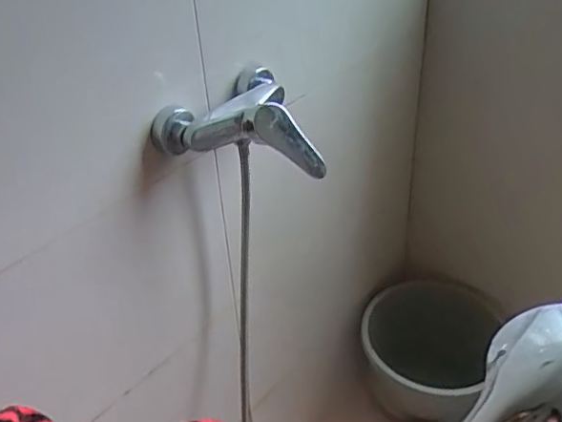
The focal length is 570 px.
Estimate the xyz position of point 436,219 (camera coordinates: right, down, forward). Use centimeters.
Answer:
(33.5, 1.8, 124.7)

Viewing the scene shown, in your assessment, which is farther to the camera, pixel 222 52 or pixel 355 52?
pixel 355 52

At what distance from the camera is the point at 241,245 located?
33.24 inches

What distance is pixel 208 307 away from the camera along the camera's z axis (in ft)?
2.85

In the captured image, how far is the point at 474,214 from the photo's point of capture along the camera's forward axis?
46.78 inches

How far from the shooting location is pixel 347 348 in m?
1.26

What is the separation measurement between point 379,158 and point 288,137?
58.3 cm

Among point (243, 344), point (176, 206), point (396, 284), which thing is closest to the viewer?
point (176, 206)

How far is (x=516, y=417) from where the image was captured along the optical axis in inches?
15.03

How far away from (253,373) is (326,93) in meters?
0.53

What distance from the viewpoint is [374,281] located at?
50.82 inches

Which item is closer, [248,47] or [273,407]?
[248,47]

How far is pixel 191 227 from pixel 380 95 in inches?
20.61

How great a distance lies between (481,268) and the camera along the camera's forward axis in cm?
120.5

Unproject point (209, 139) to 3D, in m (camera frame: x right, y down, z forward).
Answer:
(-0.085, -0.084, 0.668)

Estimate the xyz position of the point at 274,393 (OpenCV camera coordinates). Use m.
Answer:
(-0.014, 0.363, 1.128)

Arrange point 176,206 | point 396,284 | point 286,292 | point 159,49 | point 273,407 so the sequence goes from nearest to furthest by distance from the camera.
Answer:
point 159,49 < point 176,206 < point 286,292 < point 273,407 < point 396,284

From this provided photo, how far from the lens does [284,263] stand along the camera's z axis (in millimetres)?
986

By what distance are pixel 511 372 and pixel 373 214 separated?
90.1 cm

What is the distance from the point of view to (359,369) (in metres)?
1.30

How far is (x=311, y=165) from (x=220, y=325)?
0.32 m

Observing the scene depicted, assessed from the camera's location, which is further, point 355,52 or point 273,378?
point 273,378

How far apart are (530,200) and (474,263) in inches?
7.42
